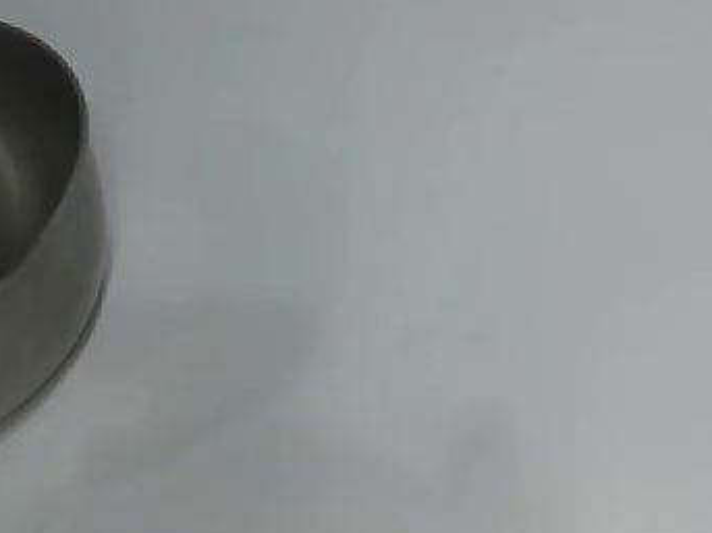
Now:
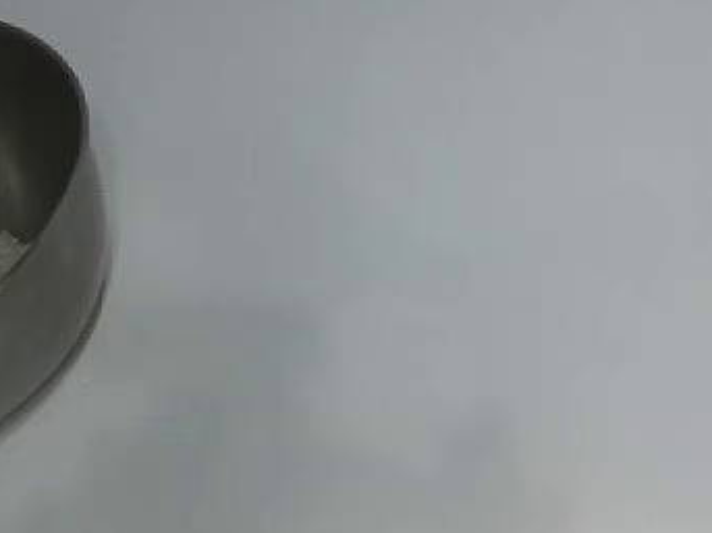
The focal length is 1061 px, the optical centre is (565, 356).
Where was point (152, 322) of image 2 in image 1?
[152, 323]
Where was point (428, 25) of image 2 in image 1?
[429, 27]
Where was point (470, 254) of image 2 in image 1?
[470, 254]
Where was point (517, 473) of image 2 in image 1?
[517, 474]
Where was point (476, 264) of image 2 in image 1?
[476, 265]
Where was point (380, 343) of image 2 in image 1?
[380, 343]
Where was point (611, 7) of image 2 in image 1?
[611, 8]
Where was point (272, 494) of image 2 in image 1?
[272, 495]
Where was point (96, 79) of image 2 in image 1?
[96, 80]
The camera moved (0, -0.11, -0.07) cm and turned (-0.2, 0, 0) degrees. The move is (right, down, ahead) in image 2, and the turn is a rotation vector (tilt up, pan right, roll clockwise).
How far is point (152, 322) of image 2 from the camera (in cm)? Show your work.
Match in image 1: (152, 323)
Lens distortion: small
Corrected for the turn = (152, 323) rotated by (0.2, 0, 0) degrees = (152, 319)
Parallax in y = 319 - 322 = -3 px, too small to triangulate
Depth by eye ≈ 42.1 cm
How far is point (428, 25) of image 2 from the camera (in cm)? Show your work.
Match in image 1: (429, 27)
Lens distortion: small
Corrected for the turn = (429, 27) rotated by (0.2, 0, 0) degrees = (429, 23)
Parallax in y = 23 - 25 = -2 px, too small to triangulate
Depth by eye ≈ 54.0 cm
